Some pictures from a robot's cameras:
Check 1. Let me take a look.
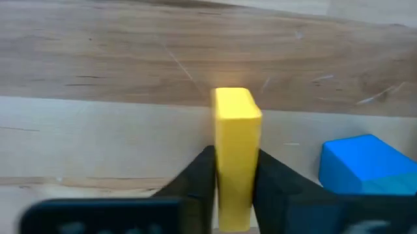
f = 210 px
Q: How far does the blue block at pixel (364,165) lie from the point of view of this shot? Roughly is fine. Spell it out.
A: Ten centimetres.
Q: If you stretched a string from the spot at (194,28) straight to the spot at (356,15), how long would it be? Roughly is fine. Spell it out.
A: Seven centimetres.
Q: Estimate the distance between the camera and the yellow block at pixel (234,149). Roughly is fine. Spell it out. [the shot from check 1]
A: Eight centimetres.
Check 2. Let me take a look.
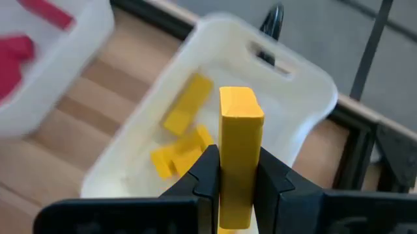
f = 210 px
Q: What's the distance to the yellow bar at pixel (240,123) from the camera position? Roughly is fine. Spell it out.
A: Seven centimetres.
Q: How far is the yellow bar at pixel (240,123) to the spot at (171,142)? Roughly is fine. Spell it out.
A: Eighteen centimetres.
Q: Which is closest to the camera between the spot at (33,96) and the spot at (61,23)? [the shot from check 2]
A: The spot at (33,96).
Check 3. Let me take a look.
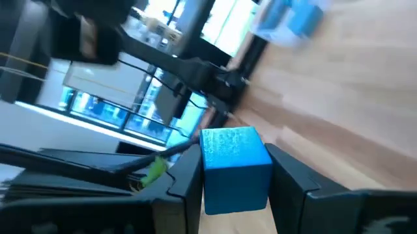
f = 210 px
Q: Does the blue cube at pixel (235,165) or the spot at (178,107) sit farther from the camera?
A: The spot at (178,107).
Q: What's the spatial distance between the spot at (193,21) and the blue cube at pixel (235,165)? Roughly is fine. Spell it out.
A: Ninety-six centimetres.
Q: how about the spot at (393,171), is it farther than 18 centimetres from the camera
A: Yes.
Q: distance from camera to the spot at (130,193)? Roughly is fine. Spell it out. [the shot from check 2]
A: Twenty-two centimetres.
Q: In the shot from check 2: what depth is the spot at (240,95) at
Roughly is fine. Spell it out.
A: Nine centimetres.
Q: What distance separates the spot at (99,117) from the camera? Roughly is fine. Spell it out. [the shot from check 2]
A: Twenty-four centimetres.
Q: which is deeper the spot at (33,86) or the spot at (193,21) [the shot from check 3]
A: The spot at (33,86).
